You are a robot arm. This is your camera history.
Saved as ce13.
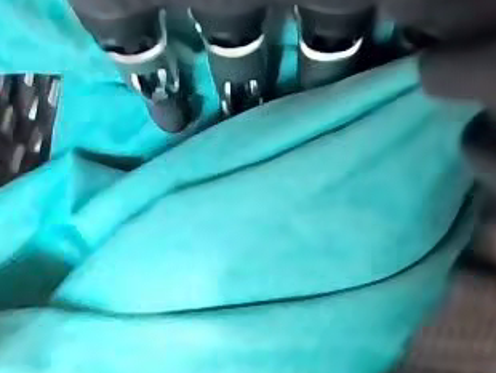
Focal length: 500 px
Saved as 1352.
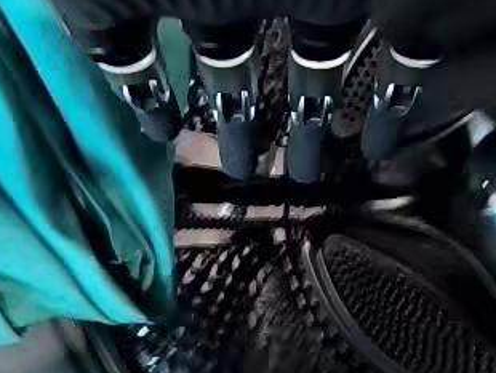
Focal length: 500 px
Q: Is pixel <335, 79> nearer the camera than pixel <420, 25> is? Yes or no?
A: No.
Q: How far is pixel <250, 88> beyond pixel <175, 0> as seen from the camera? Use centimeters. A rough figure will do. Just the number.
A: 6
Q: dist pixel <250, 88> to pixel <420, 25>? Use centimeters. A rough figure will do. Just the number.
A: 8
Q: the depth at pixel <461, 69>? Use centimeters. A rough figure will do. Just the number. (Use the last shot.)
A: 6
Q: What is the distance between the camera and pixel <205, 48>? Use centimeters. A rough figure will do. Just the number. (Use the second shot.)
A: 13
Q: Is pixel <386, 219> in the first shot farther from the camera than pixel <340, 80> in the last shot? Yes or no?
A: No.
